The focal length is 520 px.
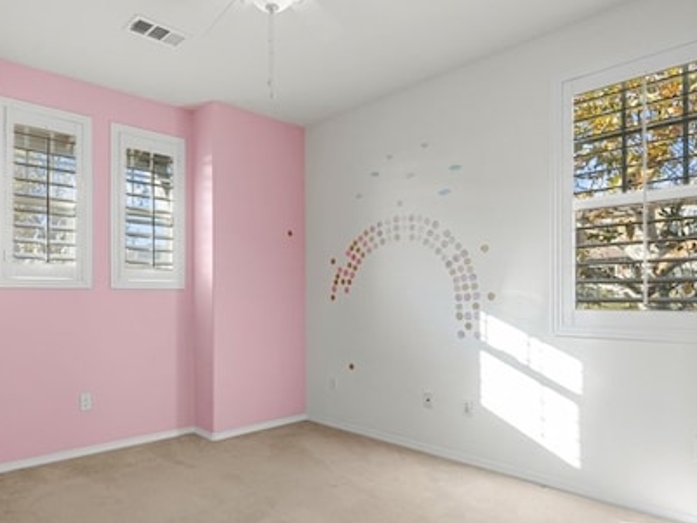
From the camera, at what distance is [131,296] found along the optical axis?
3737 millimetres

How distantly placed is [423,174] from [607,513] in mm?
2347

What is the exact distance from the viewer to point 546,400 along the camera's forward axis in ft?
10.5

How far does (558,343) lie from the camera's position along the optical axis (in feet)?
10.4

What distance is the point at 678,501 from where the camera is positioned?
2729 mm

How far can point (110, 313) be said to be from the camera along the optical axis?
3.60 meters

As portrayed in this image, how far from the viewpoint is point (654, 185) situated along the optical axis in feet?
9.51

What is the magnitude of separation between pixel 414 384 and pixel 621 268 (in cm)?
156

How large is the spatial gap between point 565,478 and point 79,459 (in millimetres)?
3097

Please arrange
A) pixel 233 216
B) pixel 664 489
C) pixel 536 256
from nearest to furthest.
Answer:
pixel 664 489 < pixel 536 256 < pixel 233 216

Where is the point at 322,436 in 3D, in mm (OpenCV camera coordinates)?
(-220, 1401, 4046)

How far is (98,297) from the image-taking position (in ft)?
11.6

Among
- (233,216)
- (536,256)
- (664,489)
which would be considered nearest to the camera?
(664,489)

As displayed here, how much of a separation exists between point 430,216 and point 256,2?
2.01 metres

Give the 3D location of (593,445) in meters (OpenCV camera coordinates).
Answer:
(1.33, 1.02, 3.00)

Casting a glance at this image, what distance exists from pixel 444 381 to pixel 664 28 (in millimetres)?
2341

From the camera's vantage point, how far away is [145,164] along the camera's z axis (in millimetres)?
3887

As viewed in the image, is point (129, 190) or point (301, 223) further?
point (301, 223)

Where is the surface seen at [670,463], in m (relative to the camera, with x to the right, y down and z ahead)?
(1.59, 1.02, 2.77)

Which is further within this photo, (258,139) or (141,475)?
(258,139)

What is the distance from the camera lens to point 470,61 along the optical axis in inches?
142

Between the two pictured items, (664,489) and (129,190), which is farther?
(129,190)

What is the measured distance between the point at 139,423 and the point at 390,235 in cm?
241
